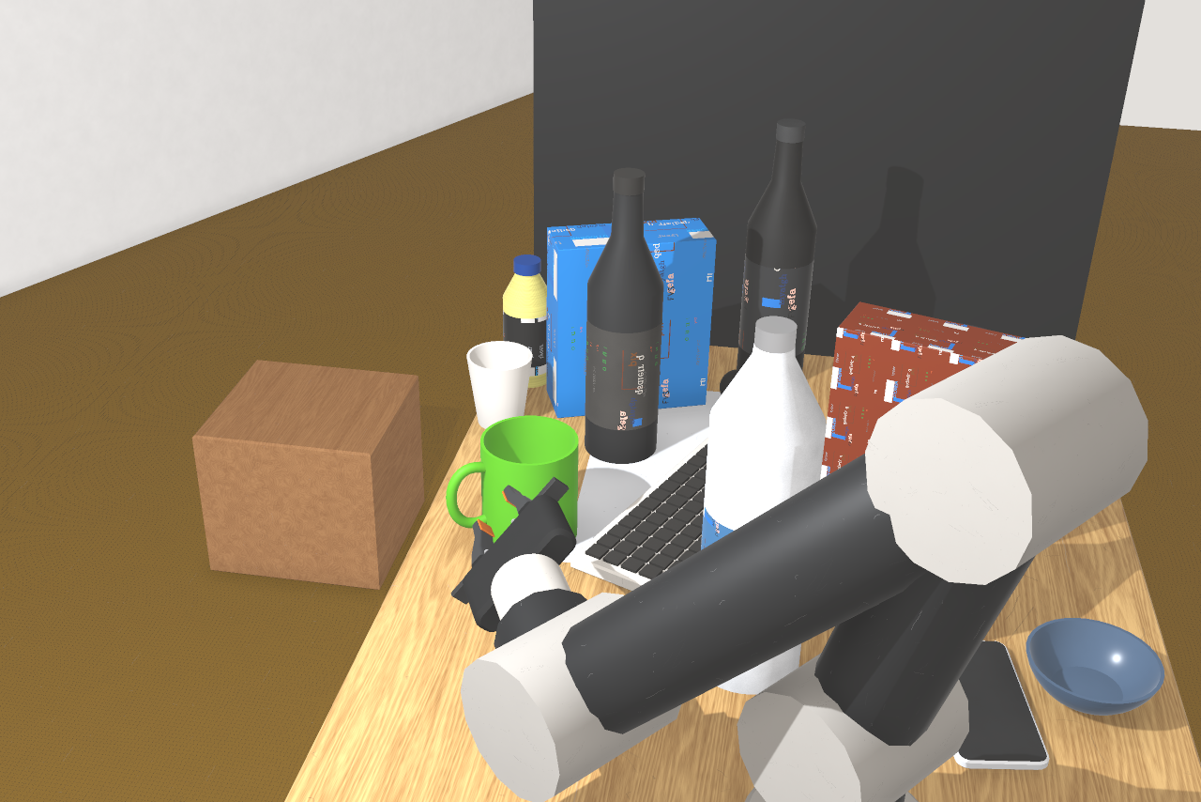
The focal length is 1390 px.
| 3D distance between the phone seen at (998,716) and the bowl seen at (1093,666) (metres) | 0.1 |
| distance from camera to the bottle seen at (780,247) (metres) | 1.5 |
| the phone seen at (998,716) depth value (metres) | 1.1 |
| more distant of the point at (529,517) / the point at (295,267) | point at (295,267) |
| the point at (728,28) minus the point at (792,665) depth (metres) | 0.5 |
